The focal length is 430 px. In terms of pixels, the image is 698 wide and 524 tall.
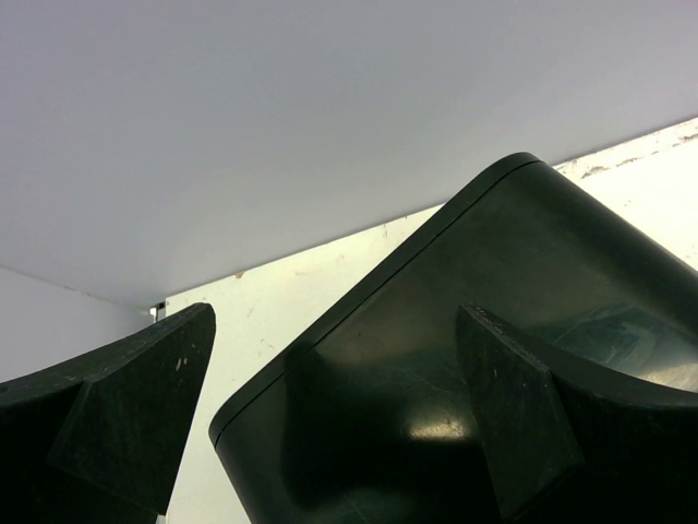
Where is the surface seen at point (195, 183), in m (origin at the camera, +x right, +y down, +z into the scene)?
(-0.105, -0.056, 0.285)

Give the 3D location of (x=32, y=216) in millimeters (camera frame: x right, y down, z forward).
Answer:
(-217, -35, 286)

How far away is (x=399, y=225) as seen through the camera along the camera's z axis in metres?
0.370

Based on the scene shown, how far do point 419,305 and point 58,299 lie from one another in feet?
1.141

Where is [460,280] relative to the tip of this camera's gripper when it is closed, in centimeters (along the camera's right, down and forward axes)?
(4.6, -1.2, 1.0)

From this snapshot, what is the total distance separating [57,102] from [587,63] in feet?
0.968

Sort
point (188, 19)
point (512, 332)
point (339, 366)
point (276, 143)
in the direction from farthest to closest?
point (276, 143) > point (188, 19) > point (339, 366) > point (512, 332)

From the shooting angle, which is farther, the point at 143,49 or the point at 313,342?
the point at 143,49

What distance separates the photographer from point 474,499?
0.440 feet

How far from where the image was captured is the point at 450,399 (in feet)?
0.481

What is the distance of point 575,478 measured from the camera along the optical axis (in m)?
0.073

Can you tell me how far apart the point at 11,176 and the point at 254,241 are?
168 mm

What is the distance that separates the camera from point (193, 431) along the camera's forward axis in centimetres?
37.5

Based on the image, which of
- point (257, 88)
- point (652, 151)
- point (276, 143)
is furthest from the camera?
point (652, 151)

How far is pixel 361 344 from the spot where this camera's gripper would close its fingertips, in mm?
22

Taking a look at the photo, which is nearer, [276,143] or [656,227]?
[276,143]

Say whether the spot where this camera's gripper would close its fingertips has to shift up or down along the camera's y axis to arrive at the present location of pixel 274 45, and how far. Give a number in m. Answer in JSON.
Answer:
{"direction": "up", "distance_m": 0.125}

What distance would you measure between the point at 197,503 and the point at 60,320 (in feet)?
0.638

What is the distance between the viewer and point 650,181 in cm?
31.3

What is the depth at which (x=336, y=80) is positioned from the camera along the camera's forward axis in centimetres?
23.2

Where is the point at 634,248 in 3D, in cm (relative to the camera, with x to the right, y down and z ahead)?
(9.7, -0.7, 14.6)

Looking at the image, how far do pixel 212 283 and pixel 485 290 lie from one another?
32.2cm

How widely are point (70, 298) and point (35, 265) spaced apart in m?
0.048

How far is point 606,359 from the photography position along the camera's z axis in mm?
134

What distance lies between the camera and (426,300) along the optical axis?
6.36 inches

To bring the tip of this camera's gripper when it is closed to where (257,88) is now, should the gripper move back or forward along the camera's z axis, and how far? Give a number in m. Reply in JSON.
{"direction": "forward", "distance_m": 0.078}
